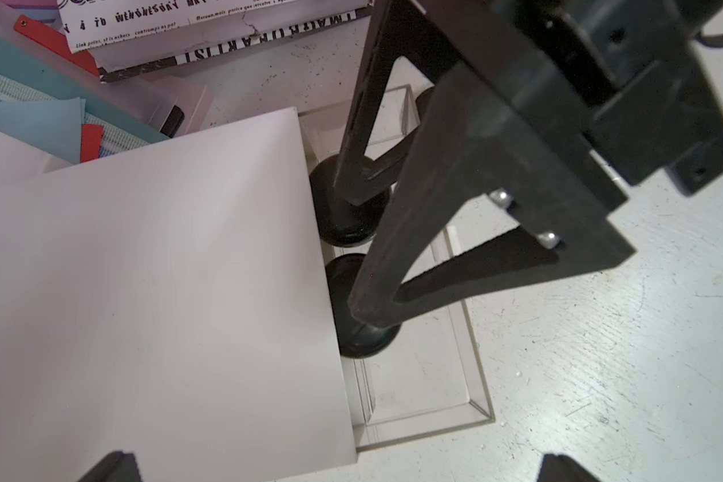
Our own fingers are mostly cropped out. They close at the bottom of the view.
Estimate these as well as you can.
Relative to the gripper, the open drawer at [429, 399] is on the right.
Along where the gripper points, the separation between its tips and the open drawer at [429, 399] is 154 mm.
